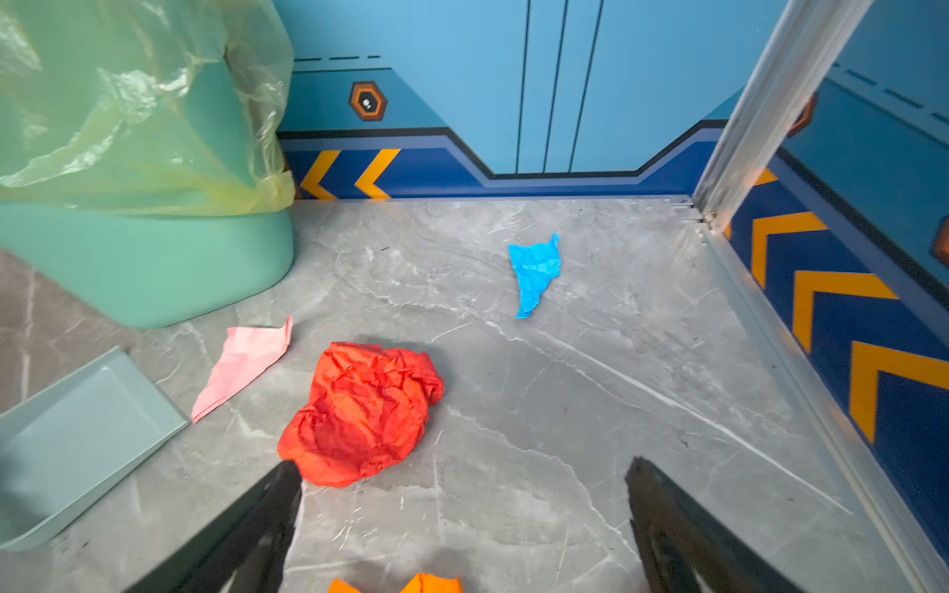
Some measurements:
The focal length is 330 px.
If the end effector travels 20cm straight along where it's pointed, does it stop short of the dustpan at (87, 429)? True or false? False.
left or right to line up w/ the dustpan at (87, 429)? Left.
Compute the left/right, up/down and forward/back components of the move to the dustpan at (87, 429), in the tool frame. 30.9cm left, then 13.6cm down, then 13.8cm forward.
